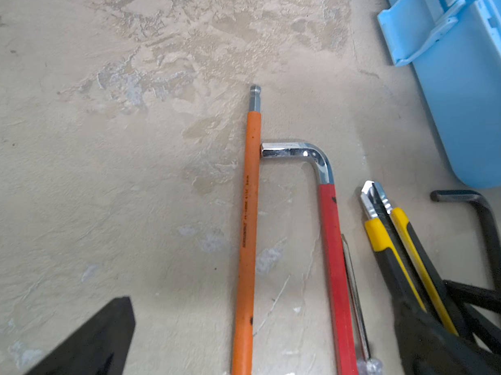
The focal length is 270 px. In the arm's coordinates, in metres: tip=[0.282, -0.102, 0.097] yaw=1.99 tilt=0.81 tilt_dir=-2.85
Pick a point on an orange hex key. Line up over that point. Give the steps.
Orange hex key: pixel (246, 245)
Where the gripper would land: (242, 294)
Offset right in the image ~ 0.002 m
Offset up in the image ~ 0.026 m
Image right, in the arm's axes = (cos(yaw), sin(yaw)) = (cos(1.99), sin(1.99)) = (-0.407, 0.913)
Image up, in the arm's axes = (-sin(yaw), cos(yaw)) = (-0.913, -0.407)
Move = offset right * image right + offset up * image up = 0.002 * (-0.407, 0.913) + 0.026 * (-0.913, -0.407) = (-0.025, -0.009) m
New position = tip + move = (0.282, -0.102) + (-0.025, -0.009) = (0.257, -0.111) m
Length of the move = sqrt((-0.025)**2 + (-0.009)**2) = 0.027 m
Lined up before the move (within 0.02 m)? 0.027 >= 0.02, so no
